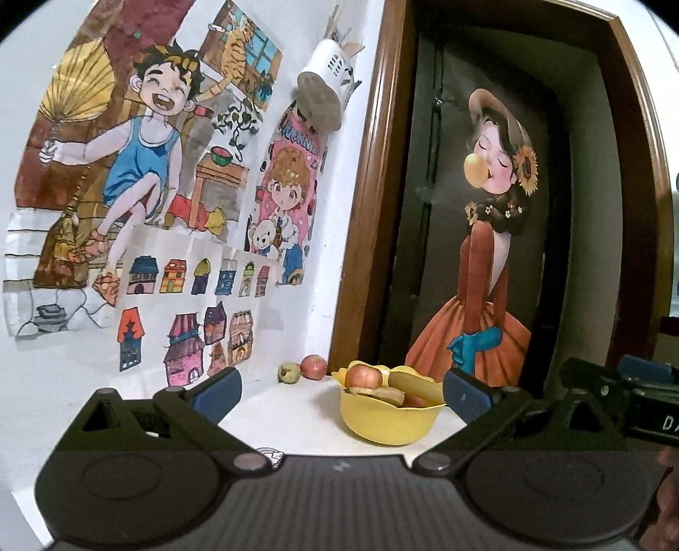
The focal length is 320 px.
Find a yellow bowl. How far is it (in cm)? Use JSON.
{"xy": [388, 418], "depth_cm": 45.9}
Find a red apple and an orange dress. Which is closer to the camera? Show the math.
Red apple: at (363, 376), depth ≈ 55.4 cm
Orange dress: at (500, 367), depth ≈ 116.3 cm
Compare the depths: 55.4 < 116.3
Answer: red apple
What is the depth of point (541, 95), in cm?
110.7
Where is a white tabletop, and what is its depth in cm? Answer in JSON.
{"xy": [293, 418], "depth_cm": 55.6}
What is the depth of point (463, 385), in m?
0.115
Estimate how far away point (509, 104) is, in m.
1.063
